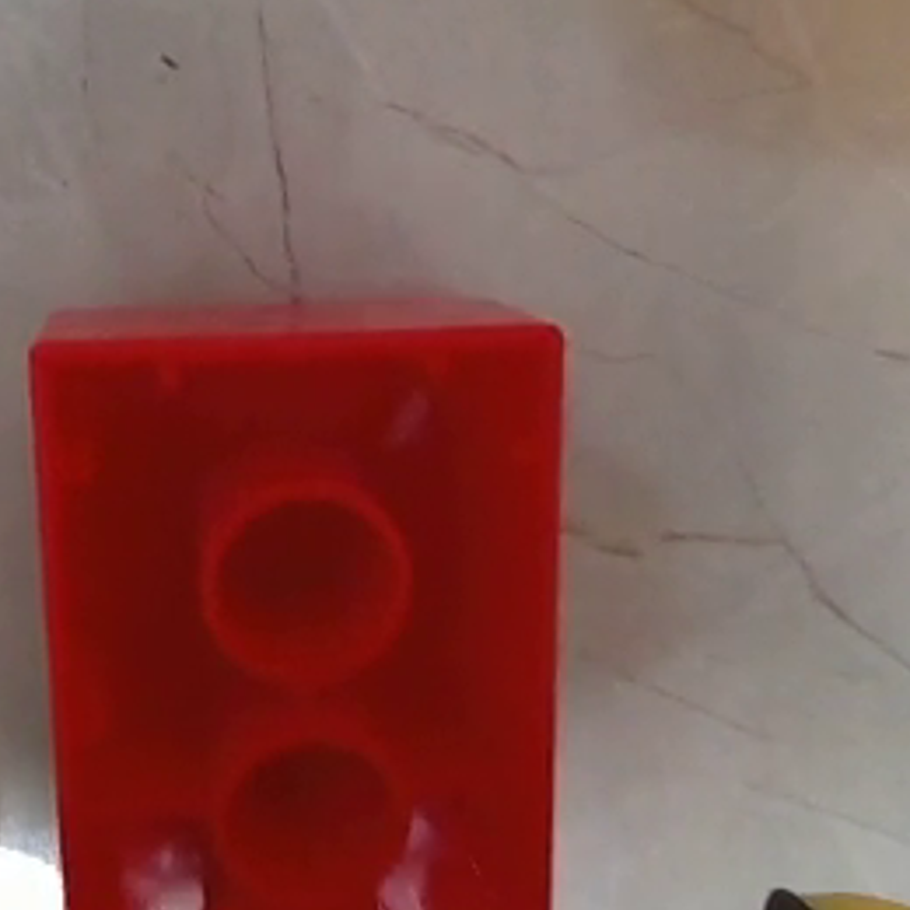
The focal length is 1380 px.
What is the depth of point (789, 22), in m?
0.103
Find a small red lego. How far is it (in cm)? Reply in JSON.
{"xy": [299, 498], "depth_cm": 8.2}
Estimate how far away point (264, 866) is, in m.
0.089
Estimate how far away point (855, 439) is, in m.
0.111
